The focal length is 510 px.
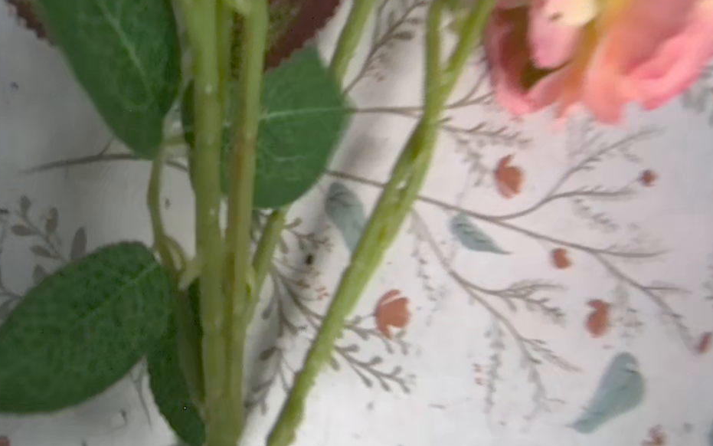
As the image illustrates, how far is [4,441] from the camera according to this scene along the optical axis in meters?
0.10

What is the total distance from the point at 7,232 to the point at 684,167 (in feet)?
0.70

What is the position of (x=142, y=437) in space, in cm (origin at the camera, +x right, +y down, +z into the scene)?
(-5.0, 4.8, 11.3)

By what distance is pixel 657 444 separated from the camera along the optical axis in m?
0.21

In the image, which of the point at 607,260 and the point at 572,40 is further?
the point at 607,260

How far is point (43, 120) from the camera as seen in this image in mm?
100

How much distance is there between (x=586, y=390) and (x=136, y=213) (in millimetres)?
152

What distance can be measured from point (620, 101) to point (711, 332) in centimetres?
11.5

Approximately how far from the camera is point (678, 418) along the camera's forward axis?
21.3cm

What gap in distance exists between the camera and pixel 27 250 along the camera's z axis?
0.323ft

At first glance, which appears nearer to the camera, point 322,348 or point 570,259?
point 322,348

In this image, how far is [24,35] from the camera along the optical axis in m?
0.10

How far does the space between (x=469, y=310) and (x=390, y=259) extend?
1.22 inches

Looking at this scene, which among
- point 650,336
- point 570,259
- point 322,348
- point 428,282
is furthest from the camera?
point 650,336

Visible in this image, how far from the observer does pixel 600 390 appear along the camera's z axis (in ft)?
0.63

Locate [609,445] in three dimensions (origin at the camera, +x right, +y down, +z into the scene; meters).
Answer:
(0.078, 0.068, 0.196)

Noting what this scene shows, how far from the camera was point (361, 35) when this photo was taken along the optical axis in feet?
0.46

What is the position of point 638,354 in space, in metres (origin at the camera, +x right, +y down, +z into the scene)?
(0.089, 0.041, 0.202)

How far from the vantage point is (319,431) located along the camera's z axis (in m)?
0.14

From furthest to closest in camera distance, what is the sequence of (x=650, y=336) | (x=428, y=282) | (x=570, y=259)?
(x=650, y=336), (x=570, y=259), (x=428, y=282)

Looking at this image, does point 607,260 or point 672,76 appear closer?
point 672,76

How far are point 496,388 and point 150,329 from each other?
111 millimetres
